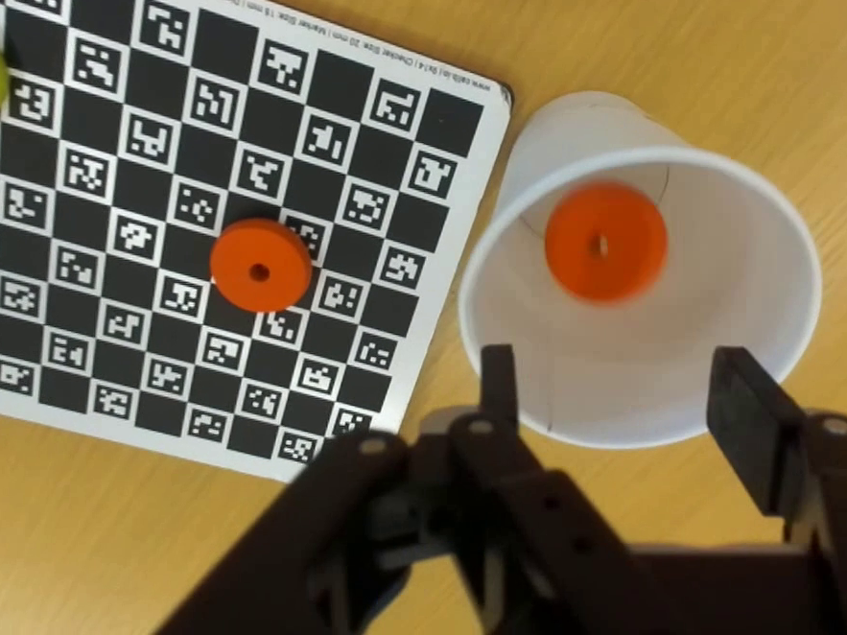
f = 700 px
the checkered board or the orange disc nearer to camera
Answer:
From the camera's viewpoint, the closer of the checkered board and the orange disc is the orange disc.
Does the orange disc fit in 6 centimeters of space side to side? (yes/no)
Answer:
Yes
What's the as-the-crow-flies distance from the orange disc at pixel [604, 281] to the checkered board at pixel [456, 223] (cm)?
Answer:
The distance of the orange disc from the checkered board is about 7.1 centimeters.
